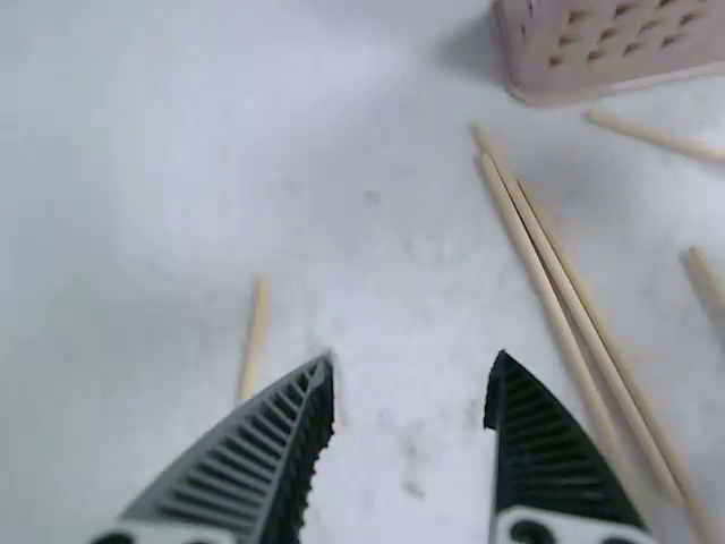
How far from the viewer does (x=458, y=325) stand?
22.3cm

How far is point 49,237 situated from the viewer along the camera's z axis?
24.4 cm

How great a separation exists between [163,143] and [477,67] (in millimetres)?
149

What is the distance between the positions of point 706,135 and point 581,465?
198 mm

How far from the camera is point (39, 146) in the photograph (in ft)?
0.82

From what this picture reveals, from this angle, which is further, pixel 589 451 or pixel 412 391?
pixel 412 391

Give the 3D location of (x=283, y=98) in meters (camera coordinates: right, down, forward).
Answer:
(-0.031, -0.078, 0.239)

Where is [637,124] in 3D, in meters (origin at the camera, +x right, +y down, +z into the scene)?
(0.123, -0.061, 0.224)

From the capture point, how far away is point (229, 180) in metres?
0.24

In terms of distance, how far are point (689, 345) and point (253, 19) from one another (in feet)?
0.79

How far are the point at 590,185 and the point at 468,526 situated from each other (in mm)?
155

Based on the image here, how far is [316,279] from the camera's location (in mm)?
230

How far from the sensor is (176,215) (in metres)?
0.24

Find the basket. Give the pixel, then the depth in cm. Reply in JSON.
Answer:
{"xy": [600, 45], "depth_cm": 19.6}

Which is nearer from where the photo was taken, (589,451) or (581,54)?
(589,451)

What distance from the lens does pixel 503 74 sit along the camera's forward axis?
0.23 meters

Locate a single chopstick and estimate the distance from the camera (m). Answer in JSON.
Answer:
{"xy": [255, 337], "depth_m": 0.230}

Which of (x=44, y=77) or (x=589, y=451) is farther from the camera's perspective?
(x=44, y=77)

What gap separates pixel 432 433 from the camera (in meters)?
0.22
